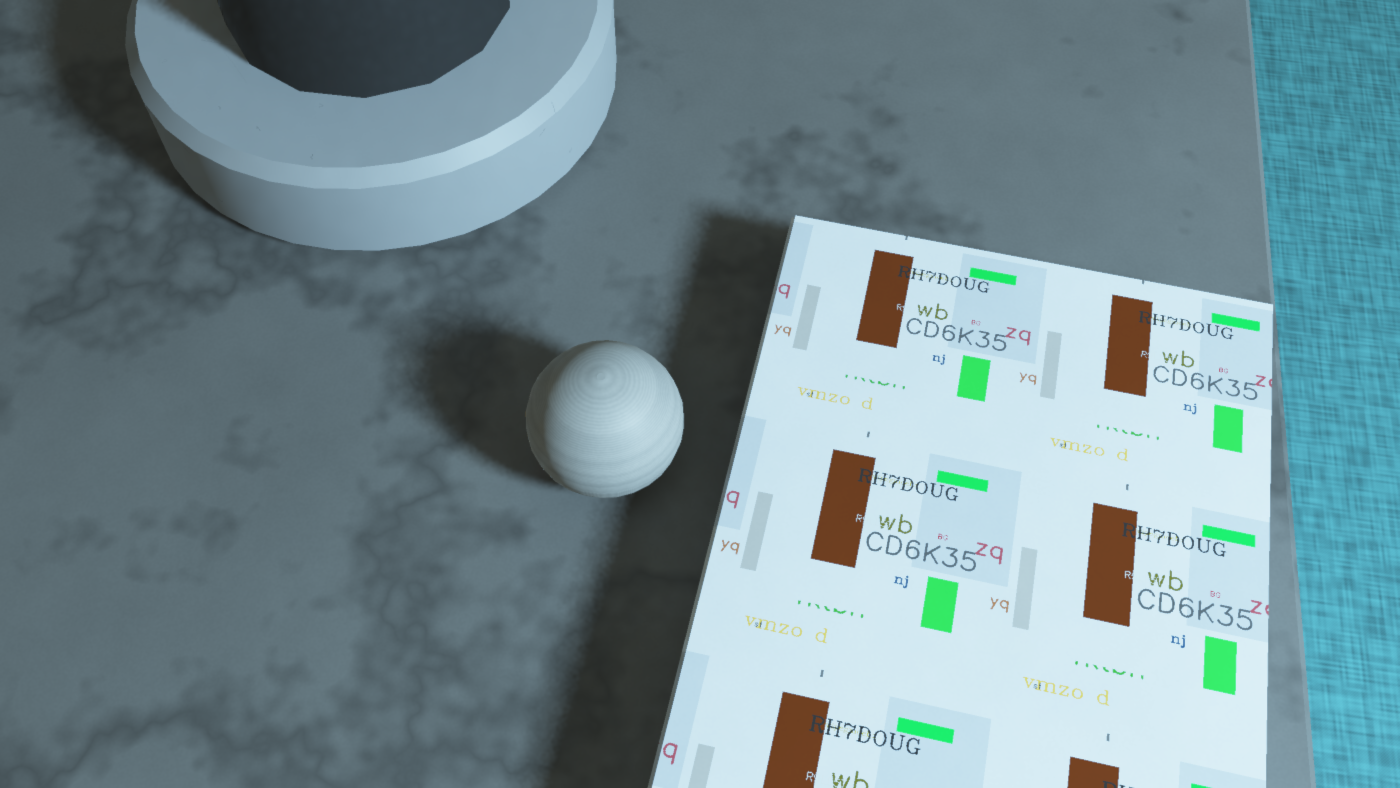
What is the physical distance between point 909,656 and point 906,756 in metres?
0.02

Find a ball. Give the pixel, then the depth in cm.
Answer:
(604, 419), 32.9 cm

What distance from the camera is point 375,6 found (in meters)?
0.36

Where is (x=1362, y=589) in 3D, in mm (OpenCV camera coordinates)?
(539, 159, 1122)

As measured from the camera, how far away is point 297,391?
0.38 meters

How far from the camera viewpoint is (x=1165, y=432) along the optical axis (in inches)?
13.59

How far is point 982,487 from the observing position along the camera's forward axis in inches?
13.24

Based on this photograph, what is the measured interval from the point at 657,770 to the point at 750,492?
7.1 cm

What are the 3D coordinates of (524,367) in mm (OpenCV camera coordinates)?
(-48, -7, 380)

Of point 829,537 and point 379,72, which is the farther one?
point 379,72

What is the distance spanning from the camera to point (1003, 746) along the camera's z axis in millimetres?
302

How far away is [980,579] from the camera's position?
1.061ft

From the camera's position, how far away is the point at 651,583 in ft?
1.14

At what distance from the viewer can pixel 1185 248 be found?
1.329 feet

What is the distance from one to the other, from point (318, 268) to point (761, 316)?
128 millimetres

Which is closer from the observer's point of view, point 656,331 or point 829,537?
point 829,537

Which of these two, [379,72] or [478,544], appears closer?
[478,544]

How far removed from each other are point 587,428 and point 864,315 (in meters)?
0.08
